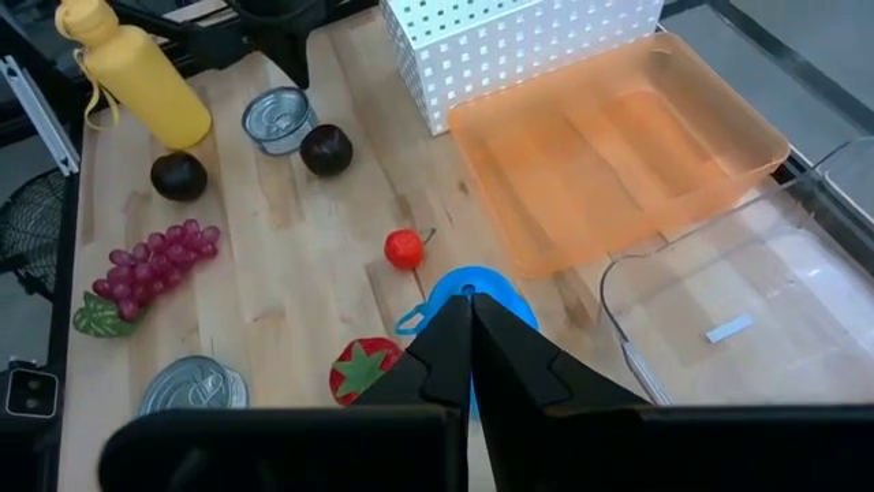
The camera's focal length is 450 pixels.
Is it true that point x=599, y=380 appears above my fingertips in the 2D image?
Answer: no
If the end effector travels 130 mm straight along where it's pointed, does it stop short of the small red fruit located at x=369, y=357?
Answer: yes
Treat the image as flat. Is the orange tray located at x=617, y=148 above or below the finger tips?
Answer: above
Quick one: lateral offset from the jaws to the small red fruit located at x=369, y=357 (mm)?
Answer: 61 mm left
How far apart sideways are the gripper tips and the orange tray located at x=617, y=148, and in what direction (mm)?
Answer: 184 mm right
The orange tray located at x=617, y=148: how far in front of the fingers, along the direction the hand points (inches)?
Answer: 15.1 in
